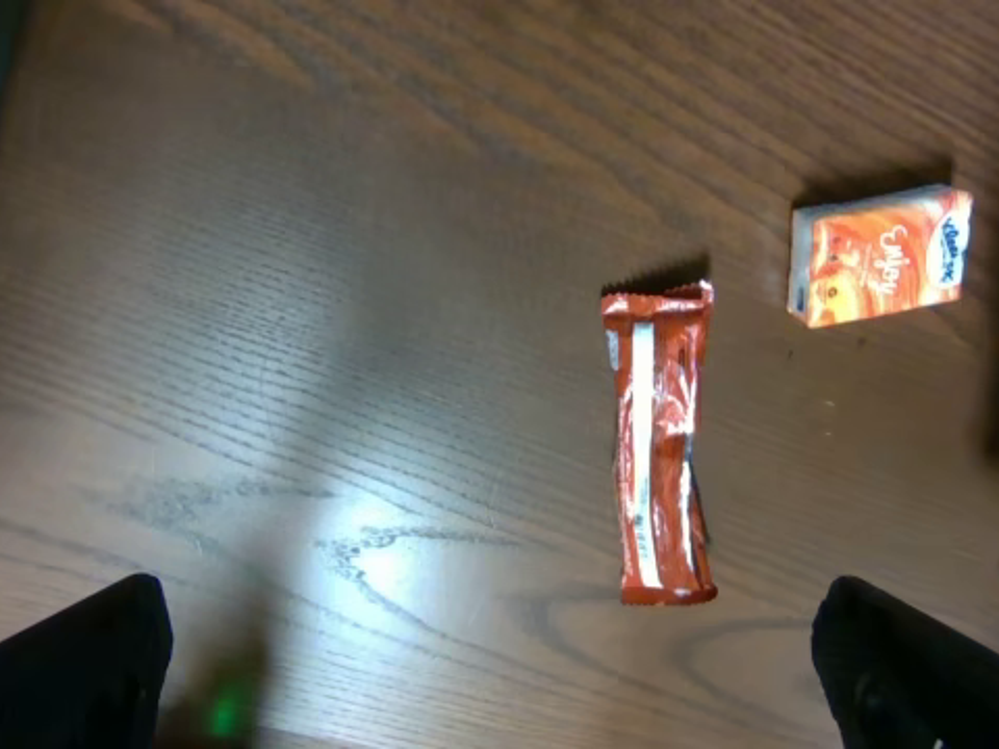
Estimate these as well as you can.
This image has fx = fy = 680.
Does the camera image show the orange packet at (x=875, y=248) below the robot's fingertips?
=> No
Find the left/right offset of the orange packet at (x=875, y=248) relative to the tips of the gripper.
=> Right: 170 millimetres
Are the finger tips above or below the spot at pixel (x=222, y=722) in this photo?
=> Above
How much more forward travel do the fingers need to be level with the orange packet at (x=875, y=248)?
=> ~221 millimetres
